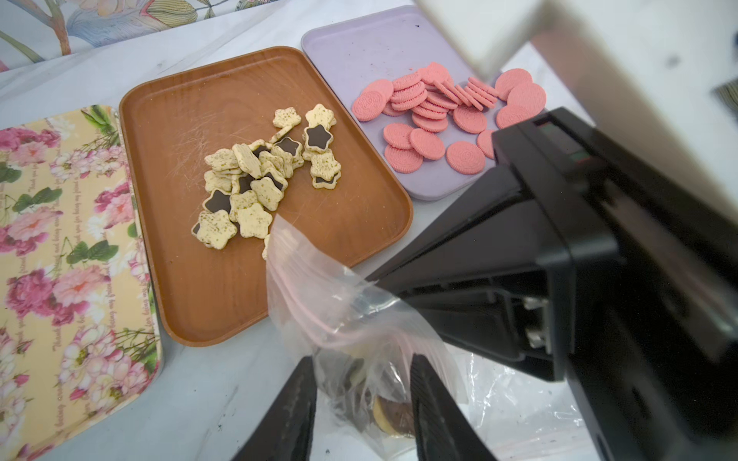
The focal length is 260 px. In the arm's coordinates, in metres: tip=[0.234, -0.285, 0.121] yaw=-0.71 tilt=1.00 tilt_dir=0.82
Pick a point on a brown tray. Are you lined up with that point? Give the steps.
Brown tray: at (208, 287)
Where the gripper would land if it went straight down: (356, 378)
Gap right in the picture ≈ -0.122 m
Gap up in the picture ≈ 0.061 m
Picture right, in the arm's axes = (cos(yaw), sin(yaw)) = (cos(-0.71), sin(-0.71)) = (0.758, -0.652)
Picture up, in the arm's axes = (-sin(yaw), cos(yaw)) = (0.652, 0.758)
Move = gap right * picture right + gap up * picture up = -0.122 * (0.758, -0.652) + 0.061 * (0.652, 0.758) = (-0.053, 0.126) m
New position = tip + move = (0.234, -0.285) + (-0.053, 0.126) = (0.181, -0.159) m
Distance to move = sqrt((-0.053)^2 + 0.126^2) = 0.137 m
Lined up (within 0.02 m)? 0.137 >= 0.02, so no
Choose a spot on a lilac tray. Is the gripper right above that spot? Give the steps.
Lilac tray: at (367, 43)
Where the gripper would land if it went straight down: (356, 378)
Gap right in the picture ≈ 0.009 m
Gap up in the picture ≈ 0.404 m
Picture right, in the arm's axes = (cos(yaw), sin(yaw)) = (cos(-0.71), sin(-0.71)) = (0.758, -0.652)
Picture up, in the arm's axes = (-sin(yaw), cos(yaw)) = (0.652, 0.758)
Move = gap right * picture right + gap up * picture up = 0.009 * (0.758, -0.652) + 0.404 * (0.652, 0.758) = (0.270, 0.300) m
New position = tip + move = (0.234, -0.285) + (0.270, 0.300) = (0.504, 0.015) m
Distance to move = sqrt(0.270^2 + 0.300^2) = 0.404 m
Lined up (within 0.02 m)? 0.404 >= 0.02, so no
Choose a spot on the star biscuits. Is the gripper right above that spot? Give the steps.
Star biscuits: at (247, 179)
Where the gripper would land if it went straight down: (356, 378)
Gap right in the picture ≈ -0.102 m
Gap up in the picture ≈ 0.147 m
Picture right, in the arm's axes = (cos(yaw), sin(yaw)) = (cos(-0.71), sin(-0.71)) = (0.758, -0.652)
Picture up, in the arm's axes = (-sin(yaw), cos(yaw)) = (0.652, 0.758)
Move = gap right * picture right + gap up * picture up = -0.102 * (0.758, -0.652) + 0.147 * (0.652, 0.758) = (0.019, 0.178) m
New position = tip + move = (0.234, -0.285) + (0.019, 0.178) = (0.253, -0.107) m
Distance to move = sqrt(0.019^2 + 0.178^2) = 0.179 m
Lined up (within 0.02 m)? 0.179 >= 0.02, so no
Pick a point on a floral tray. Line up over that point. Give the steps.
Floral tray: at (60, 239)
Where the gripper would land if it went straight down: (356, 378)
Gap right in the picture ≈ -0.256 m
Gap up in the picture ≈ 0.097 m
Picture right, in the arm's axes = (cos(yaw), sin(yaw)) = (cos(-0.71), sin(-0.71)) = (0.758, -0.652)
Picture up, in the arm's axes = (-sin(yaw), cos(yaw)) = (0.652, 0.758)
Move = gap right * picture right + gap up * picture up = -0.256 * (0.758, -0.652) + 0.097 * (0.652, 0.758) = (-0.131, 0.240) m
New position = tip + move = (0.234, -0.285) + (-0.131, 0.240) = (0.103, -0.045) m
Distance to move = sqrt((-0.131)^2 + 0.240^2) = 0.273 m
Lined up before moving (within 0.02 m)? 0.273 >= 0.02, so no
